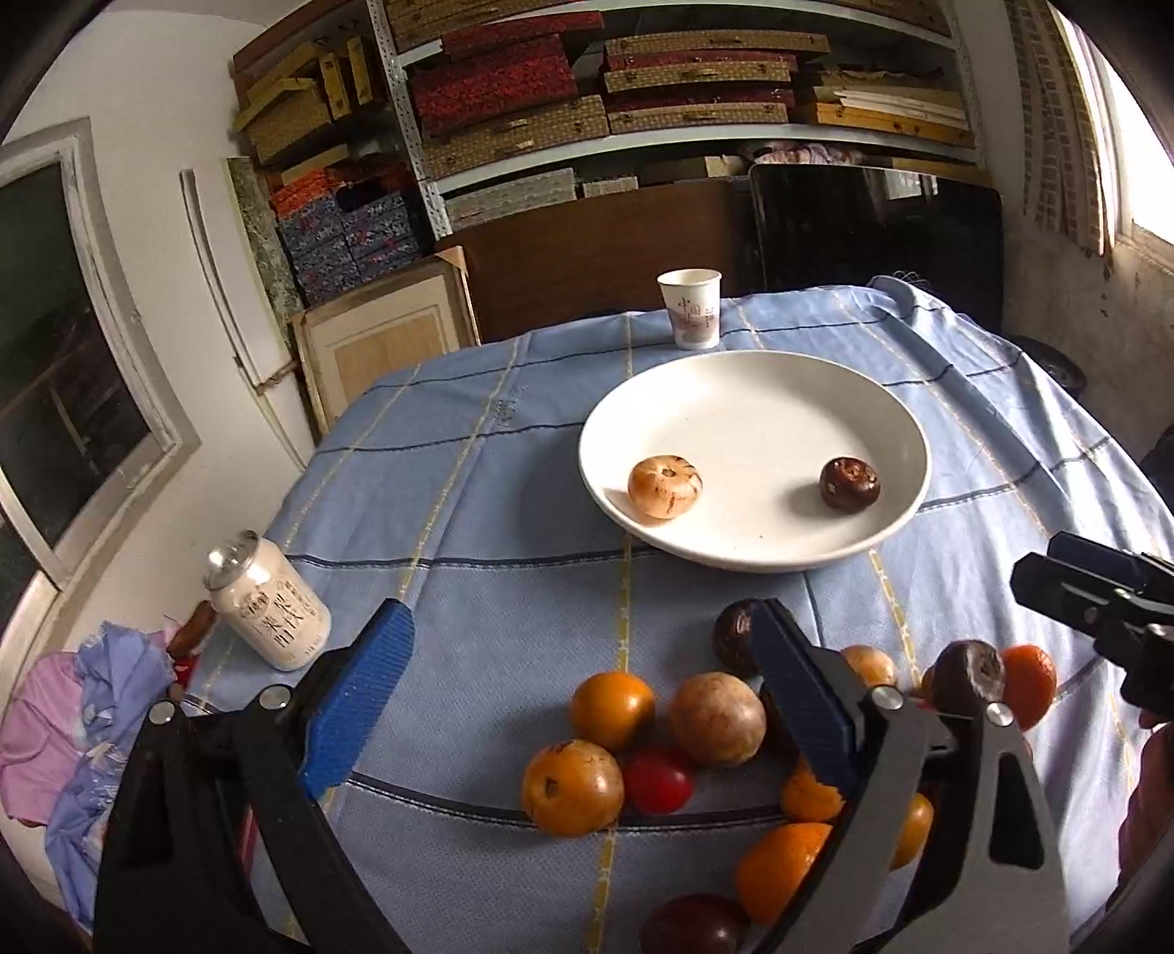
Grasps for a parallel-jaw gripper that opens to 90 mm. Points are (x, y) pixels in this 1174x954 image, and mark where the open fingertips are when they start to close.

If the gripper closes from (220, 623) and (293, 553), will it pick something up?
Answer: Yes

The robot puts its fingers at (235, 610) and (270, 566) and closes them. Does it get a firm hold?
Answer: No

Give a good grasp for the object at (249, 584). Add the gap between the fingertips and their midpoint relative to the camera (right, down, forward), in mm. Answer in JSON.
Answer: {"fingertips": [[219, 636], [295, 547]], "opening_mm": 86, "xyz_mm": [-216, 72, 238]}

